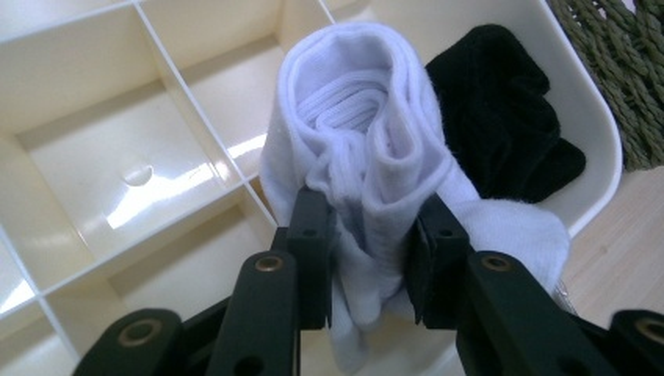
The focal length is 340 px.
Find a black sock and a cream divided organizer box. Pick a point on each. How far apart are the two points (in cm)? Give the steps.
Black sock: at (501, 118), depth ~ 11.7 cm
Cream divided organizer box: at (118, 141), depth ~ 13.6 cm
Gap in the image plane ~ 14.5 cm
Depth gap = 13.6 - 11.7 = 1.9 cm
Total distance = sqrt(gap in the image plane**2 + depth gap**2) = sqrt(14.5**2 + 1.9**2) = 14.6 cm
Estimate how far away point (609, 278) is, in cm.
21.1
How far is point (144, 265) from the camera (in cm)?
13.2
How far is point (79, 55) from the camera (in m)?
0.11
